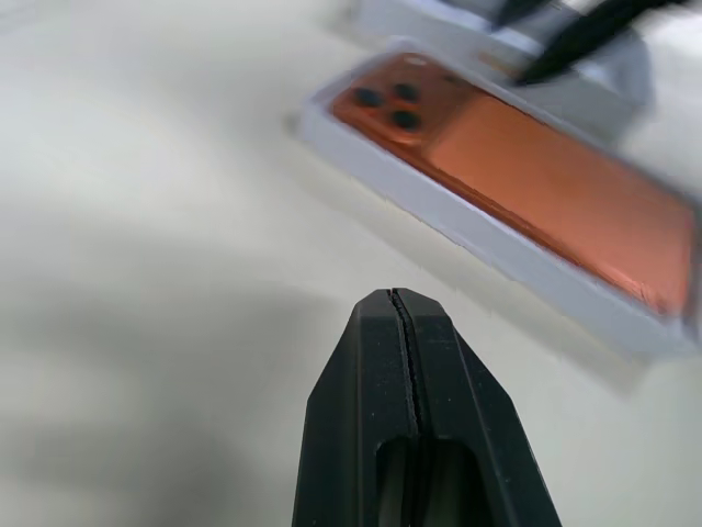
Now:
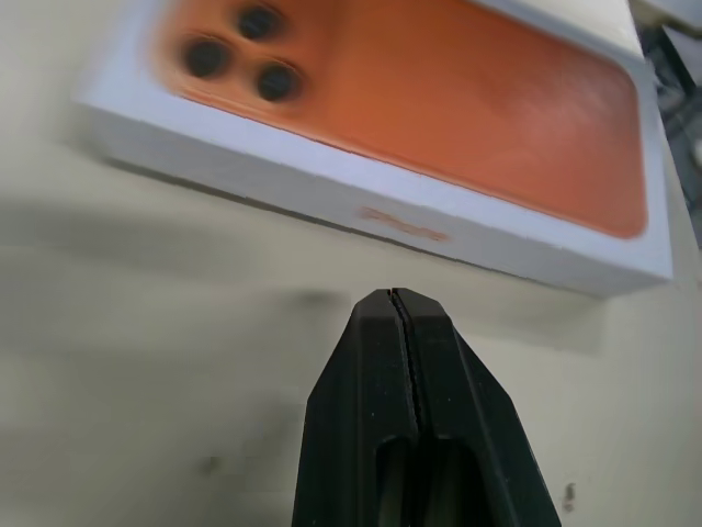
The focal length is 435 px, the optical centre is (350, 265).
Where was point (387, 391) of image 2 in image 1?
on the gripper
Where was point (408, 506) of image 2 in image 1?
on the gripper
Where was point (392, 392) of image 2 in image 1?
on the gripper
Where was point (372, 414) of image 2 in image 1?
on the gripper
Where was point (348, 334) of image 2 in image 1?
on the gripper
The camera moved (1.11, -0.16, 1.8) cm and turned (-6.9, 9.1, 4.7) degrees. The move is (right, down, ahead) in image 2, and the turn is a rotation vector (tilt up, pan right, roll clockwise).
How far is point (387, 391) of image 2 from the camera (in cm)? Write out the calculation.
In image 1: it moves with the camera, so can't triangulate
Depth: about 6.3 cm
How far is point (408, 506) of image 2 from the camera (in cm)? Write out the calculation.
In image 1: it moves with the camera, so can't triangulate
Depth: about 6.2 cm
